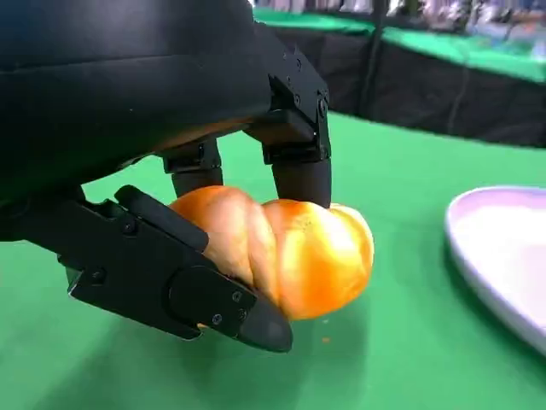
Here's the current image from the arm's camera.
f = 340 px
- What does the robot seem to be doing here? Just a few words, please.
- Gripping and holding an item
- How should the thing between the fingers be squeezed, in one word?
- Gently
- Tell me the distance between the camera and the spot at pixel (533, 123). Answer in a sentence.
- Measured from the camera, the spot at pixel (533, 123) is 83.9 cm away.
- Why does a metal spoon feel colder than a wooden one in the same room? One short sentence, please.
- Metal conducts heat away from your hand faster than wood does.
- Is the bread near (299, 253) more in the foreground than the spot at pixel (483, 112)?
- Yes.
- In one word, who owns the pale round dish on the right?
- Unknown
